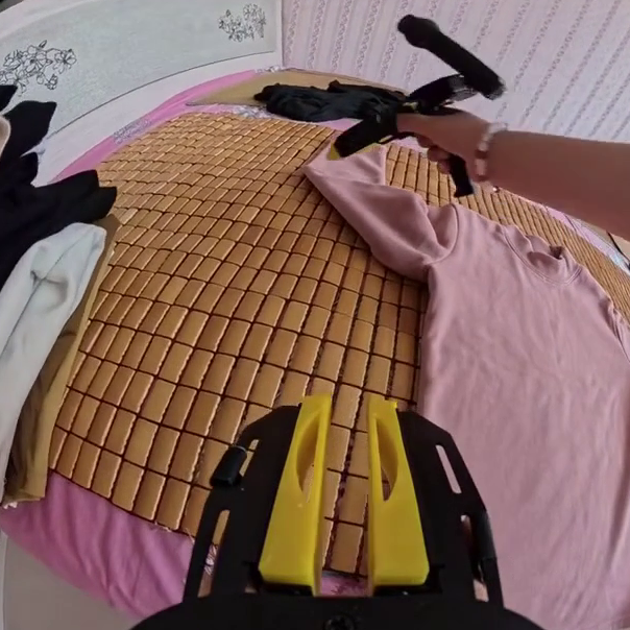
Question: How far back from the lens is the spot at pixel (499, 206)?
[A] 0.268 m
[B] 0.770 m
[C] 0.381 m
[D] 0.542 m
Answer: [B]

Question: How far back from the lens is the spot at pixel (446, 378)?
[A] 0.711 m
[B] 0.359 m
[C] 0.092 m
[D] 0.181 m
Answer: [B]

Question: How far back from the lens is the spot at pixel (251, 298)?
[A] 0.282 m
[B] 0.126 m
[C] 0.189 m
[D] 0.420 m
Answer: [D]

